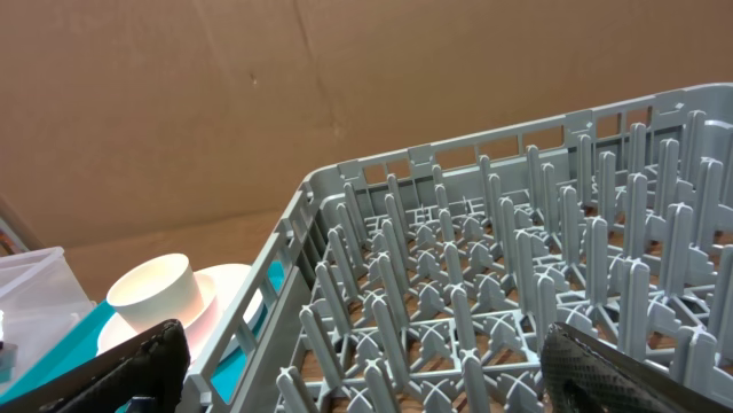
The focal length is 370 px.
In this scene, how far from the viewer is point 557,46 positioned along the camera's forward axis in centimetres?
49.9

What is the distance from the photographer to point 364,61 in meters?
0.54

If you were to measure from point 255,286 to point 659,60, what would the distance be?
578mm

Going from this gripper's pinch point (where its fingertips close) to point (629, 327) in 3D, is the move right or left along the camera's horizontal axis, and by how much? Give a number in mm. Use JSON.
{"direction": "right", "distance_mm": 170}

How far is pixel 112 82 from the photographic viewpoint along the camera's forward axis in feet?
2.04

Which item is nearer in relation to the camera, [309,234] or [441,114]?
[309,234]

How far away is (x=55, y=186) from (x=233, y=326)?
74.0 cm

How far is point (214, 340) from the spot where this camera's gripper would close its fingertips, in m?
0.18

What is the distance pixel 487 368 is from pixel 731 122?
386 mm

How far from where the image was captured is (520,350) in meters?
0.27

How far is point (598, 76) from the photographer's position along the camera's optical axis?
0.51 metres

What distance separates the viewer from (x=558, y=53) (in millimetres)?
503

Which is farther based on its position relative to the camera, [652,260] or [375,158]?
[375,158]

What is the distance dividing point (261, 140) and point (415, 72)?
0.905 ft

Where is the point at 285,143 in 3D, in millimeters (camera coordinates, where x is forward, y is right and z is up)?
(626, -131, 102)

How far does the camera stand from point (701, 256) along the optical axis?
0.979 feet

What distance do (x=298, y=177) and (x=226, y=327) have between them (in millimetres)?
422

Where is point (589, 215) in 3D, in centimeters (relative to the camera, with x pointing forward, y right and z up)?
(41.7, 25.5, -1.1)

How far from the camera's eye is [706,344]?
0.18m

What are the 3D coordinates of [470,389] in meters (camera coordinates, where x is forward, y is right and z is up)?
(0.199, 0.058, -0.099)

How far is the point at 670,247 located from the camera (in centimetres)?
27.3

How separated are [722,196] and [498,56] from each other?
0.983ft

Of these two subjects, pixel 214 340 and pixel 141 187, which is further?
pixel 141 187

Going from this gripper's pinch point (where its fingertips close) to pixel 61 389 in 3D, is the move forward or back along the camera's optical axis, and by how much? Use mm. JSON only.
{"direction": "back", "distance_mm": 34}

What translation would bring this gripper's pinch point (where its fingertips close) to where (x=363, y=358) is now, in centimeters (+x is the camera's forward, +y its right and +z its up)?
(20.2, 0.0, -8.8)

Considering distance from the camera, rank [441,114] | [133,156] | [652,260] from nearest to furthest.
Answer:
[652,260] → [441,114] → [133,156]

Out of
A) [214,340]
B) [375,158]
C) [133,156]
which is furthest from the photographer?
[133,156]
